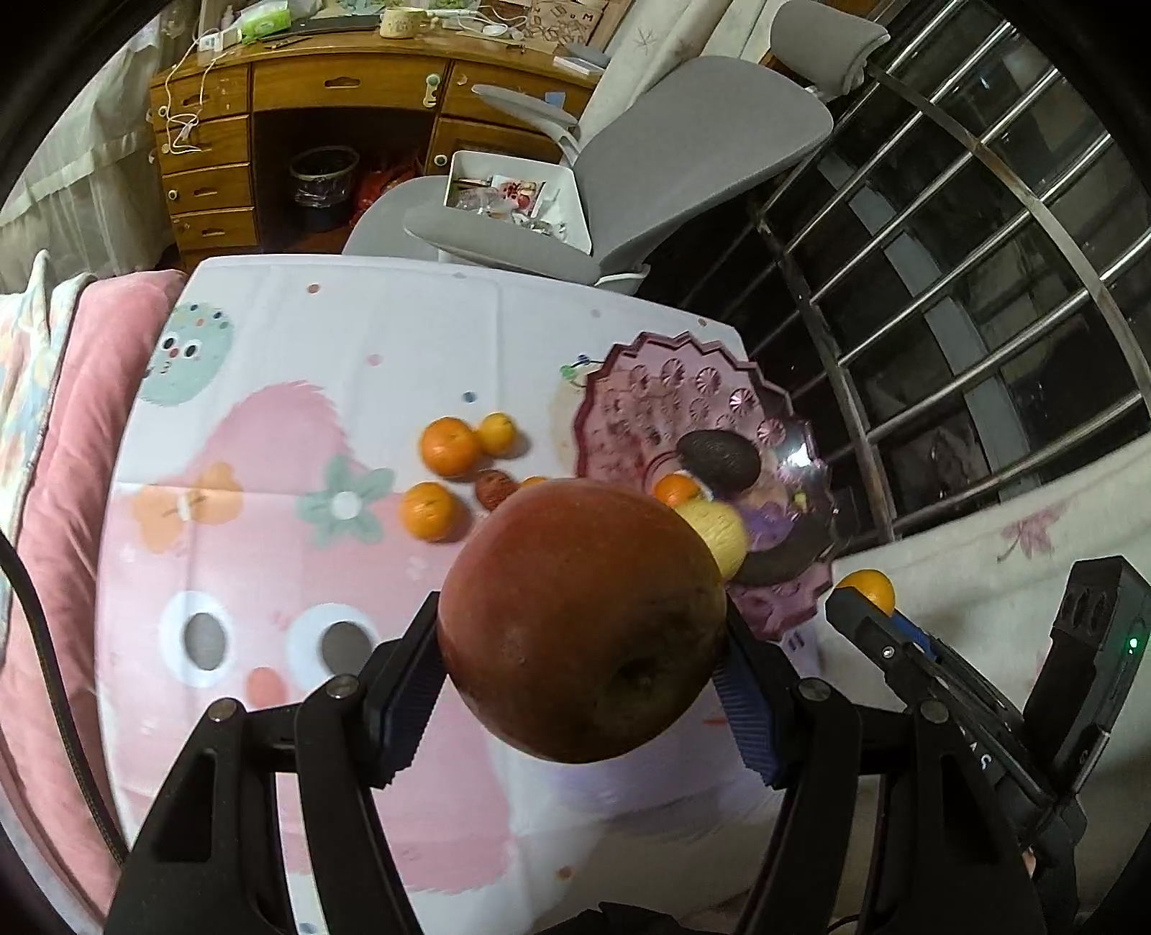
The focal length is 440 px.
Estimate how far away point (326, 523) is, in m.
0.28
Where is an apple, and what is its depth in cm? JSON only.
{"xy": [585, 605], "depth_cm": 7.4}
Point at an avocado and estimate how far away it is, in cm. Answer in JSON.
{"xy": [717, 456], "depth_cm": 37.2}
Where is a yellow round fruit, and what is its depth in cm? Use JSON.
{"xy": [721, 527], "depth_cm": 29.1}
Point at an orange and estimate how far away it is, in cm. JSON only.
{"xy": [449, 446], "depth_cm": 30.3}
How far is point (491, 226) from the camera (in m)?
0.42
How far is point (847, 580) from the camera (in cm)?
17.0
